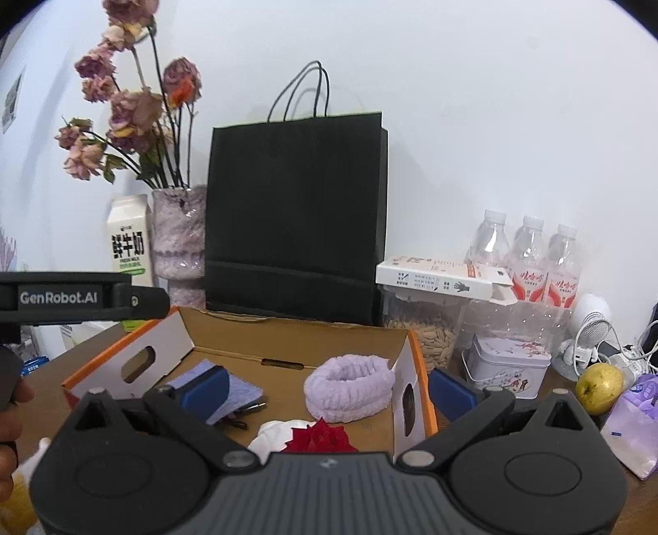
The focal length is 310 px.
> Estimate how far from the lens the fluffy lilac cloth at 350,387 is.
That's 28cm.
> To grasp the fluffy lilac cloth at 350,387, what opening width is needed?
Around 9cm across.
